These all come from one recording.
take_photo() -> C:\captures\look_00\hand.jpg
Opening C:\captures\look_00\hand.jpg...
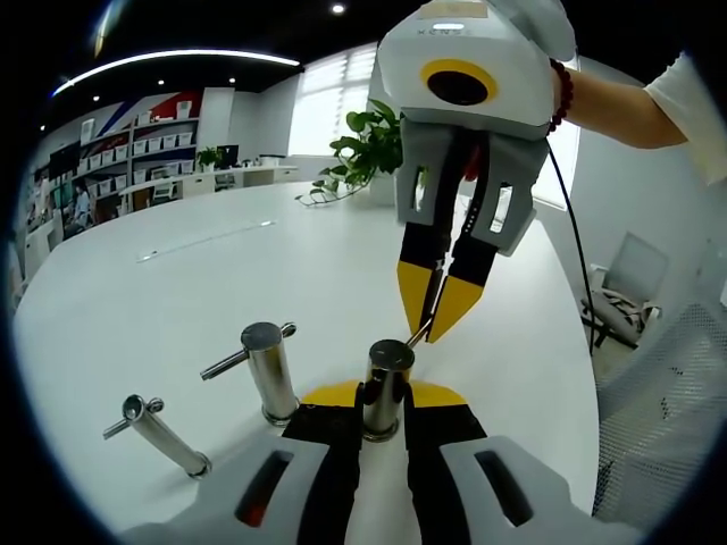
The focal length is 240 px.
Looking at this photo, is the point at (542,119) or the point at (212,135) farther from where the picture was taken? the point at (212,135)
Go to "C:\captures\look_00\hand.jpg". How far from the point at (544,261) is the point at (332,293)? 53.0 centimeters
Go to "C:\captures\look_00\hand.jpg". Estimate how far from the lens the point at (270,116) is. 362.6 centimeters
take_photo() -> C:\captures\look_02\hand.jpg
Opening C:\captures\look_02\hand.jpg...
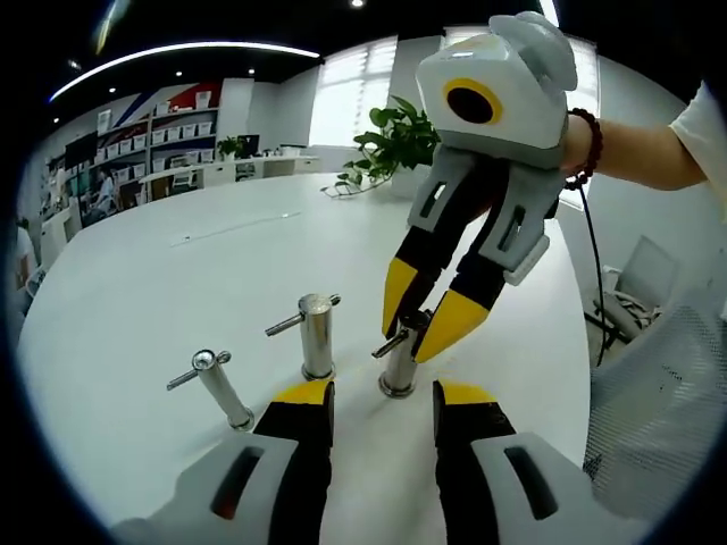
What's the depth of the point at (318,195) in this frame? 67.0 centimeters
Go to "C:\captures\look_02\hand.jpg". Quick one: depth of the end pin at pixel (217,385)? 8.9 centimeters
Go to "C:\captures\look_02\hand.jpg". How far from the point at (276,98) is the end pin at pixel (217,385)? 592.8 centimeters
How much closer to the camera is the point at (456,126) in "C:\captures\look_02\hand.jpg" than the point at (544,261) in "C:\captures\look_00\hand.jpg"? 39.7 centimeters
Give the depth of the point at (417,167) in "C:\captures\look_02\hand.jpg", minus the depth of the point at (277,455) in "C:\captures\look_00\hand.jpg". 62.9 centimeters
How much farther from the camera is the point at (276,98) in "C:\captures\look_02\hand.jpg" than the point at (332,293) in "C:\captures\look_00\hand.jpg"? 361.1 centimeters
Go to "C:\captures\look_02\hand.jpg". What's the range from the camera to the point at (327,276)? 28.3 centimeters
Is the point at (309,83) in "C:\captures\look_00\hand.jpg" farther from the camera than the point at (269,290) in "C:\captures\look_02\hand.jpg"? yes
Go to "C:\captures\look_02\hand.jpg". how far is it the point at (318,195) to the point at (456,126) 63.0 centimeters
